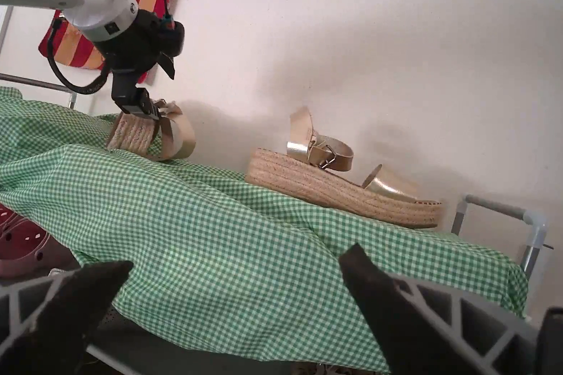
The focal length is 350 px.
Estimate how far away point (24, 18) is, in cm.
94.7
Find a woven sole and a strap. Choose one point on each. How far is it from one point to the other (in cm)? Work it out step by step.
Woven sole: at (272, 170), depth ≈ 43.2 cm
Strap: at (319, 157), depth ≈ 42.7 cm
Offset across the image ≈ 6.0 cm
Depth offset = 43.2 - 42.7 = 0.5 cm
Total distance = √(offset across the image² + depth offset²) = √(6.0² + 0.5²) = 6.0 cm
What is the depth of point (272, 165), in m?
0.434
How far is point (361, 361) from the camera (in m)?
0.307
